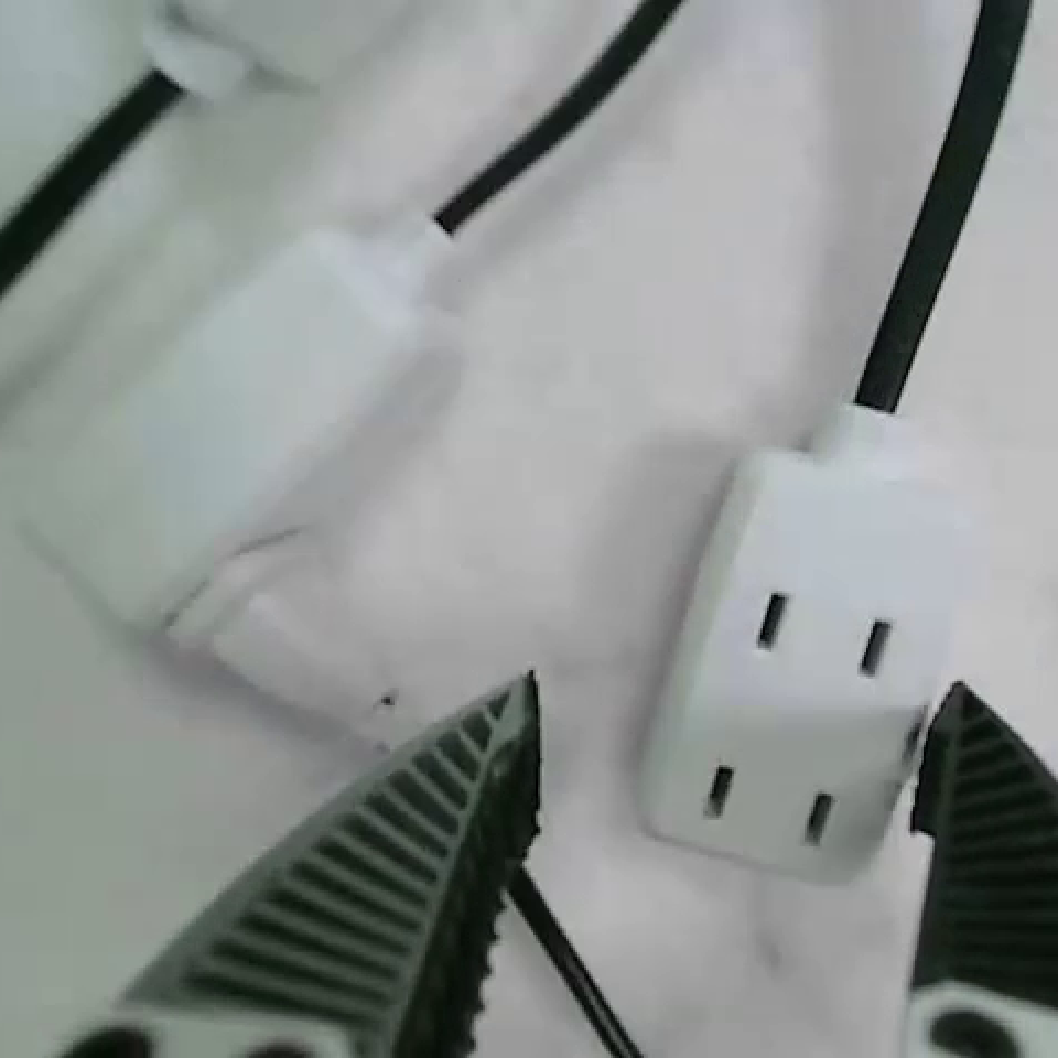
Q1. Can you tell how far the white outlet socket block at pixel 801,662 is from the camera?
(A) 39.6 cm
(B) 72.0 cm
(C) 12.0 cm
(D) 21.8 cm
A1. C

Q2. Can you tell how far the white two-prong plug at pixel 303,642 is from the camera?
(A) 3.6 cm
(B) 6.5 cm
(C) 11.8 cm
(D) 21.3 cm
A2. C

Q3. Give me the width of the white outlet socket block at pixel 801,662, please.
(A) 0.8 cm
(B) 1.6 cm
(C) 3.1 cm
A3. C

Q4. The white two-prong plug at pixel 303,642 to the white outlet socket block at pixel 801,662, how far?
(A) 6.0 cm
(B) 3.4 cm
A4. A

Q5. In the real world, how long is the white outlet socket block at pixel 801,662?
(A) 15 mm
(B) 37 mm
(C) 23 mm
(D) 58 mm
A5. D

